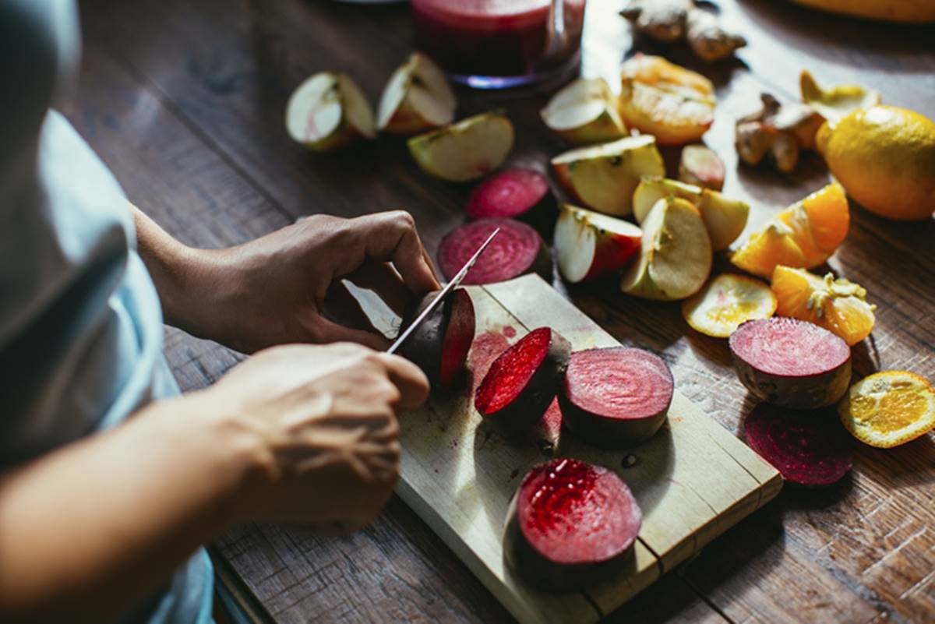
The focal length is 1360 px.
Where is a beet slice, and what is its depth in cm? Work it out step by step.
Position in the image: (570, 526)
Edges: (506, 562), (629, 491)
Apparent size = √((629 - 506)² + (562 - 491)²) = 142 px
Real size ≈ 6.9 cm
Depth = focal length · real size / apparent size = 1360 · 6.9 / 142 = 66.1 cm
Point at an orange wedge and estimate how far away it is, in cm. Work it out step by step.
Position in the image: (799, 234)
Edges: (742, 268), (846, 205)
Apparent size = √((846 - 742)² + (268 - 205)²) = 122 px
Real size ≈ 7.4 cm
Depth = focal length · real size / apparent size = 1360 · 7.4 / 122 = 82.5 cm
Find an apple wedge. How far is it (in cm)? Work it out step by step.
Position in the image: (608, 172)
Edges: (562, 184), (661, 159)
Apparent size = √((661 - 562)² + (184 - 159)²) = 102 px
Real size ≈ 6.5 cm
Depth = focal length · real size / apparent size = 1360 · 6.5 / 102 = 86.7 cm
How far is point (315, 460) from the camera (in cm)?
58.5
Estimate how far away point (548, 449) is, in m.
0.720
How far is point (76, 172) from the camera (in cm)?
57.7
